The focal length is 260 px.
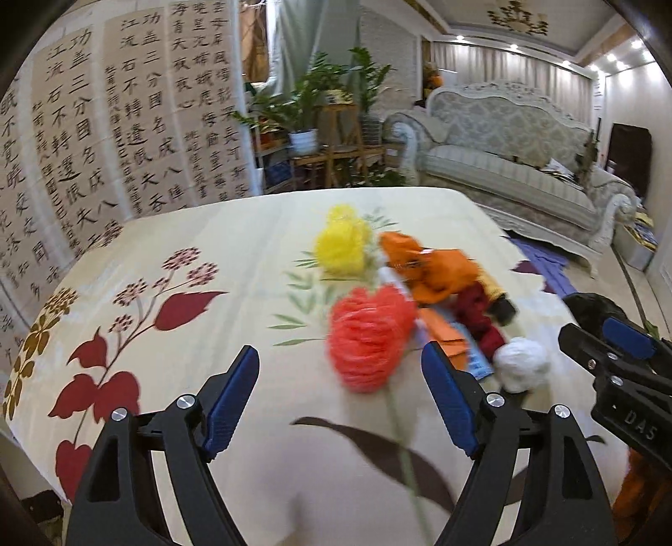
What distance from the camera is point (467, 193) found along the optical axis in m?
1.469

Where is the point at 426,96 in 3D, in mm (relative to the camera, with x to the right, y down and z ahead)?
(1571, -3359, 3560)

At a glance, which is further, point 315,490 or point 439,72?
point 439,72

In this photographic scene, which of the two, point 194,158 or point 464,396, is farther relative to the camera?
point 194,158

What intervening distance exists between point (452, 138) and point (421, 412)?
7.450ft

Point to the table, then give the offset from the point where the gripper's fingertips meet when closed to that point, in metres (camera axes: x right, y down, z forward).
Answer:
(176, 234), offset (-0.266, -0.113, 0.225)

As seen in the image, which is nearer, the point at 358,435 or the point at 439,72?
the point at 358,435

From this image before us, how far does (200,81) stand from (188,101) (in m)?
0.104

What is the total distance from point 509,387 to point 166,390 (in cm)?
25.1

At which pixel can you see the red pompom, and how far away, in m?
[370,336], 0.142 m

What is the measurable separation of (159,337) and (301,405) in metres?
0.153

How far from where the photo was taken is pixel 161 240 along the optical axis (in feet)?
1.142

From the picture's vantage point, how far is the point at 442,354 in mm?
98

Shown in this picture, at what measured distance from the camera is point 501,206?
1.368 meters

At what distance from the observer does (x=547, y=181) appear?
1.103 m

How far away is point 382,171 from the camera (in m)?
1.614

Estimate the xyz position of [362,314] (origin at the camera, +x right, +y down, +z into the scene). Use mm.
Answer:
(14, 19, 152)

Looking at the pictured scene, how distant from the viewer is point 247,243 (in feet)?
1.030

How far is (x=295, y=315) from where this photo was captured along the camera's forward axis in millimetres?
216
